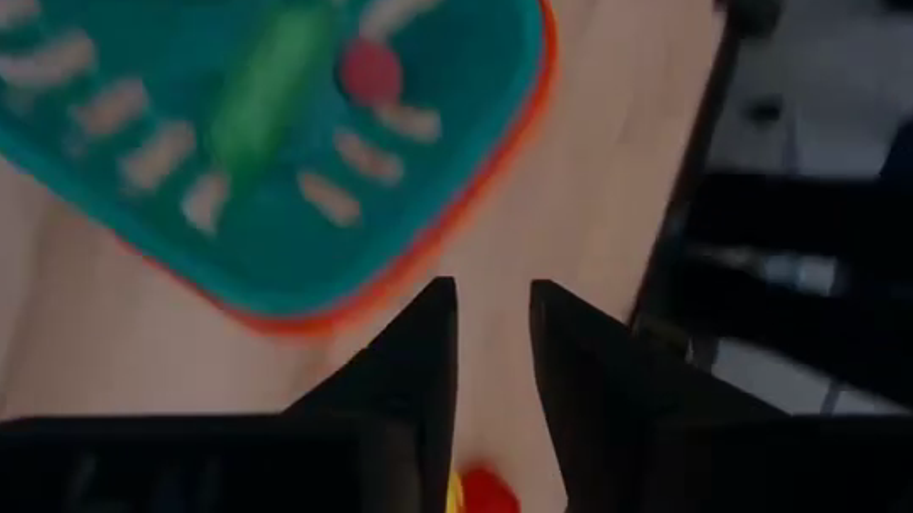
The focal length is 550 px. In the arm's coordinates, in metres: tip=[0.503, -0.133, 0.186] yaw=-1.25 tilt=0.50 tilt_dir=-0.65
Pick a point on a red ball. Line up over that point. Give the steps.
Red ball: at (370, 70)
Going straight down, the gripper lands at: (354, 245)
Offset right in the image ≈ 0.026 m
Offset up in the image ≈ 0.078 m
Image right, in the arm's axes = (cos(yaw), sin(yaw)) = (cos(-1.25), sin(-1.25)) = (0.315, -0.949)
Image up, in the arm's axes = (-sin(yaw), cos(yaw)) = (0.949, 0.315)
Move = offset right · image right + offset up · image up = 0.026 · (0.315, -0.949) + 0.078 · (0.949, 0.315) = (0.082, 0.000) m
Goal = tip + move = (0.503, -0.133) + (0.082, 0.000) = (0.585, -0.133) m
Length of the move = √(0.082² + 0.000²) = 0.082 m
Lined up already (within 0.02 m)? 0.082 ≥ 0.02, so no
